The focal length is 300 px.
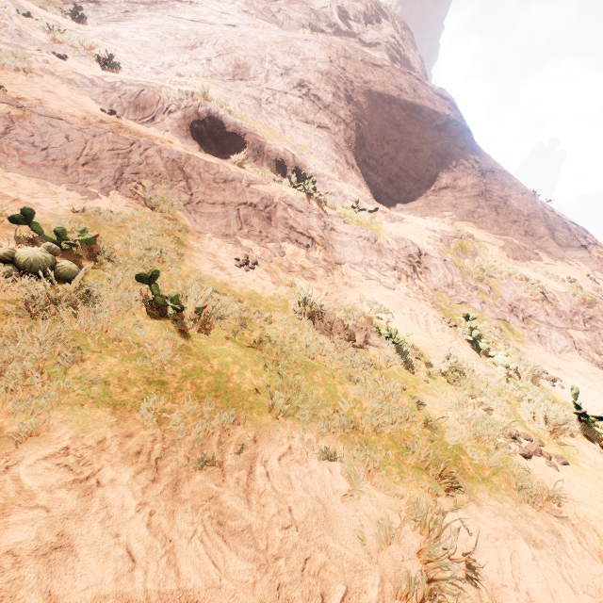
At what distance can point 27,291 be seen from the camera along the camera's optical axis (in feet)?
8.67

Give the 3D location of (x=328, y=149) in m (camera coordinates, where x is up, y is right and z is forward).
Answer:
(6.04, 1.07, 11.97)

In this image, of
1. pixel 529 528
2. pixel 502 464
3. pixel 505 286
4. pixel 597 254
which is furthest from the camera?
pixel 597 254

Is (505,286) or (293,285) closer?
(293,285)

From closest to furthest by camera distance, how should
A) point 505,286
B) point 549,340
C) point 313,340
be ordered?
point 313,340 → point 549,340 → point 505,286

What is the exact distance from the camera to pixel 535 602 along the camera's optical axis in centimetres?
188

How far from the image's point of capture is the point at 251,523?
5.57 ft

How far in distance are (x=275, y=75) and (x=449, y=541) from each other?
15372 mm

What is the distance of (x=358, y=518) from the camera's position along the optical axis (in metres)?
1.95

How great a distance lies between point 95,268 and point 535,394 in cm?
703

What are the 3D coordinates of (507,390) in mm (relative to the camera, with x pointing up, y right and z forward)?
(-1489, 3443, 5043)

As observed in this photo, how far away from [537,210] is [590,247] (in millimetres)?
3870

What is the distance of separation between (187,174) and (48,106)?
3.15 metres

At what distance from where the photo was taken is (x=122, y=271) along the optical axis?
12.1 ft

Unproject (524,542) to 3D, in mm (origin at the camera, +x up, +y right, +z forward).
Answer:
(-1782, 1650, 2232)

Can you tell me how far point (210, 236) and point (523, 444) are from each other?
221 inches

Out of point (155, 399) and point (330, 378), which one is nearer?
point (155, 399)

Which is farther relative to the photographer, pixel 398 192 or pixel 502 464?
pixel 398 192

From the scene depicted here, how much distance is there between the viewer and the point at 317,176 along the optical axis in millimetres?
10125

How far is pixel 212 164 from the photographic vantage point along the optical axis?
22.0 ft

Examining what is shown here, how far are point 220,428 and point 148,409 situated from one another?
522mm

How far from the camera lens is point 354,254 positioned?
23.7 ft

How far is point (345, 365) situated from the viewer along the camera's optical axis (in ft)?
12.3
